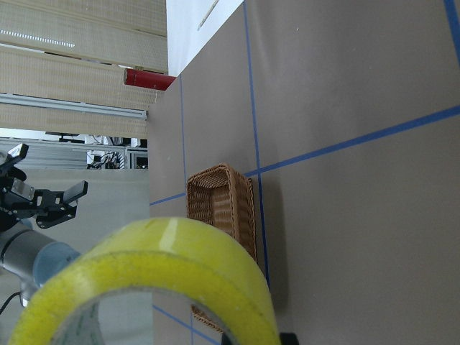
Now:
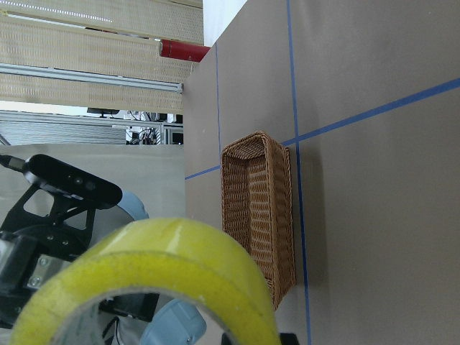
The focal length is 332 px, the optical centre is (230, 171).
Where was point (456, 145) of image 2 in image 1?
[395, 183]
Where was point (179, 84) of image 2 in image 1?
[143, 111]
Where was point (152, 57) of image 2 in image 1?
[116, 83]
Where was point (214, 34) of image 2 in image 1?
[179, 65]
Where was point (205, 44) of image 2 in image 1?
[170, 72]
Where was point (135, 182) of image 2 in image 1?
[97, 208]
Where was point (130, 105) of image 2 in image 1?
[92, 129]
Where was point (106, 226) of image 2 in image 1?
hidden
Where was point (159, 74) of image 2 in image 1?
[122, 100]
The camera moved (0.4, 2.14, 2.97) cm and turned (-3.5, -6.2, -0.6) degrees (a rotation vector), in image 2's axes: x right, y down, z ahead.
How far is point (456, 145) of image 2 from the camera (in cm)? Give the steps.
Same point in image 1: (395, 183)
Lens distortion: small
Without the rotation = (395, 183) rotated by (3.5, 6.2, 0.6) degrees = (442, 165)
Parallax in y = 165 - 145 = 20 px
Pixels from centre = 165 - 171 = -6 px
Depth = (focal length * move down - pixels from centre * move ahead) / parallax = (332 * 2.14 - (-6) * 2.97) / 20 = (710.48 - (-17.82)) / 20 = 728.3 / 20 = 36.4 cm
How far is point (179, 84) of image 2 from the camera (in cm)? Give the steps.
Same point in image 1: (143, 111)
Lens distortion: small
Without the rotation = (143, 111) rotated by (3.5, 6.2, 0.6) degrees = (180, 91)
Parallax in y = 91 - 84 = 7 px, too small to triangulate
Estimated depth ~ 139.8 cm
